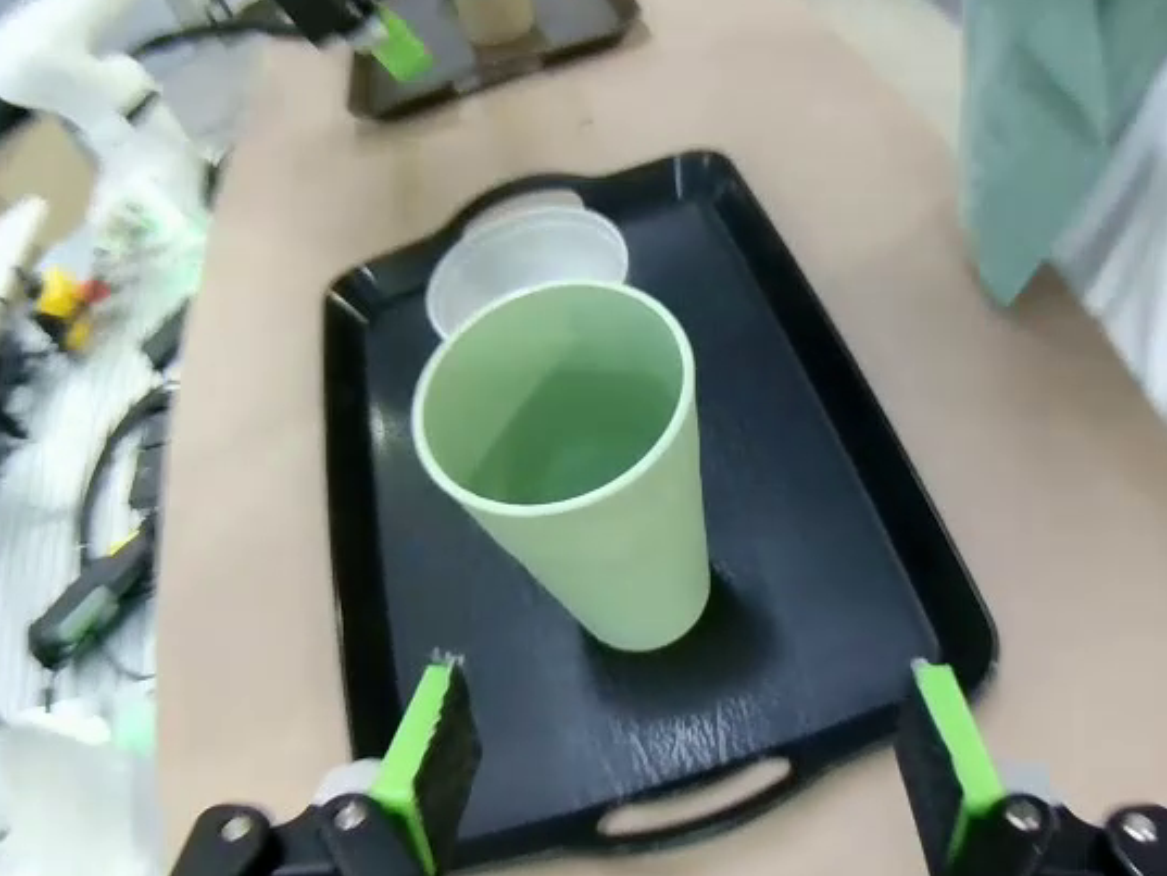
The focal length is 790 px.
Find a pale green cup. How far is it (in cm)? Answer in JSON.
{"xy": [553, 414], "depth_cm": 29.7}
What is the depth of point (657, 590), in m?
0.289
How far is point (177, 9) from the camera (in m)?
2.841
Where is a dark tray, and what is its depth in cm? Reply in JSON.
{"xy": [844, 583], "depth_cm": 36.0}
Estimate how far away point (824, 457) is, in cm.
39.7
